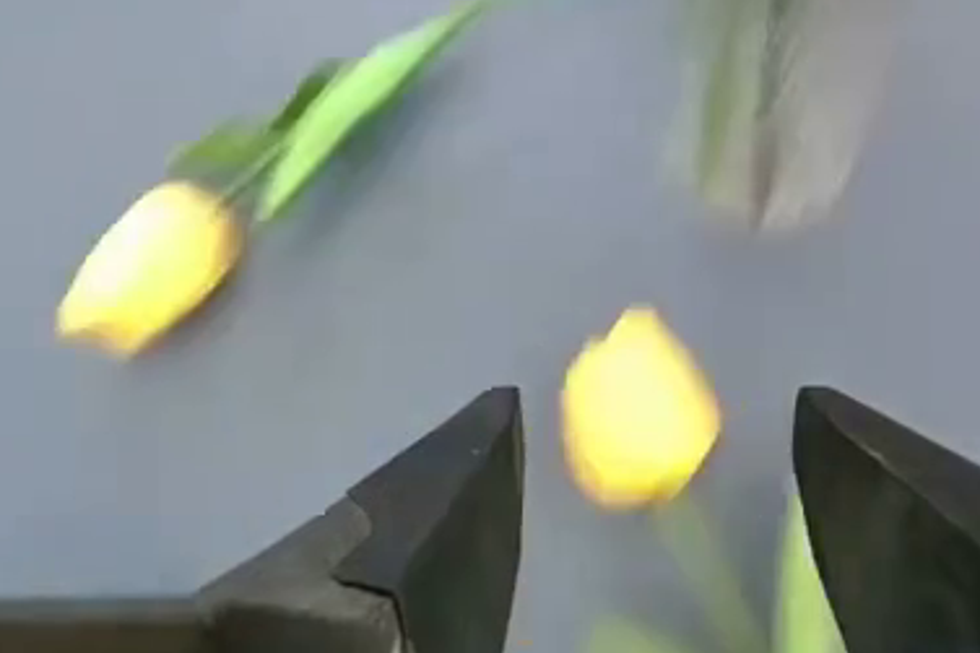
> Give me the side offset to the yellow tulip at pixel (x=162, y=261), measured from the fingertips. Measure in centimeters. No need to be exact.
left: 14 centimeters
> How far is the yellow tulip at pixel (x=162, y=261) in front of your fingers, counting only the gripper's forward direction in centimeters? No need to be exact.
14 centimeters
